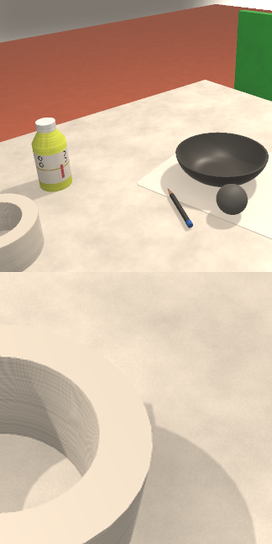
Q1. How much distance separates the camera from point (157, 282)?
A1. approximately 39.7 cm

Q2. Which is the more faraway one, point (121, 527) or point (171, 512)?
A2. point (171, 512)

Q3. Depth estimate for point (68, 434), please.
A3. approximately 28.9 cm

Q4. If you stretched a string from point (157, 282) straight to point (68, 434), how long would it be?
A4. approximately 14.4 cm

